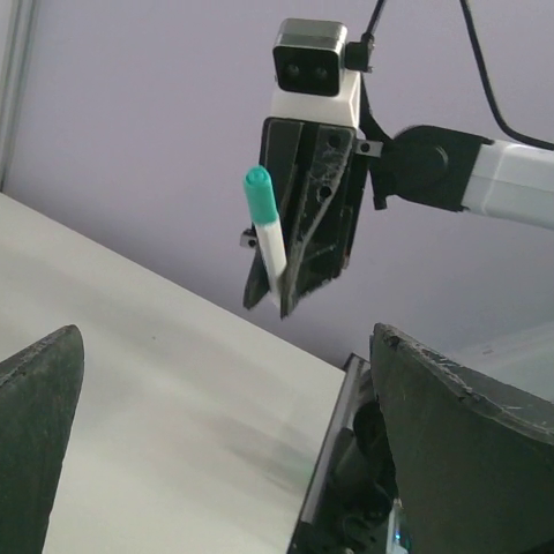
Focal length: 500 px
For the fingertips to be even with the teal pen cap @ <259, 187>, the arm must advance 9 centimetres.
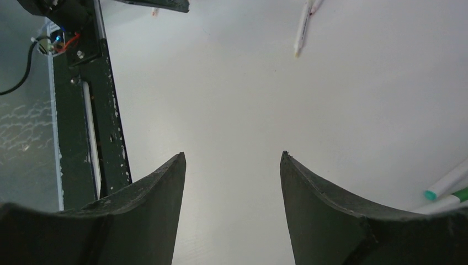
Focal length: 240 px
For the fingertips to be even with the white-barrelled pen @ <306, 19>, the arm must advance 32 centimetres.
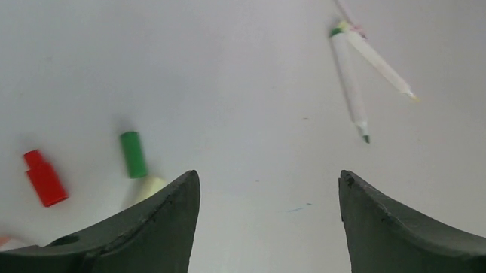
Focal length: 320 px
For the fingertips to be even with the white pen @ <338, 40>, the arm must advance 18 centimetres.
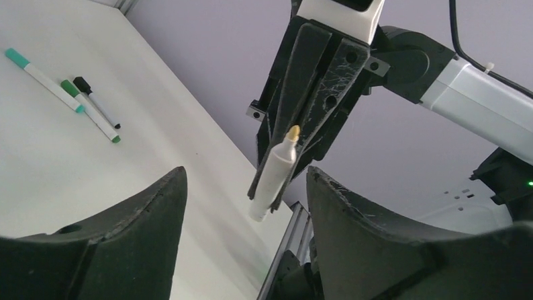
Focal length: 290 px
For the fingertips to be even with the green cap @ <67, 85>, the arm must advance 26 centimetres.
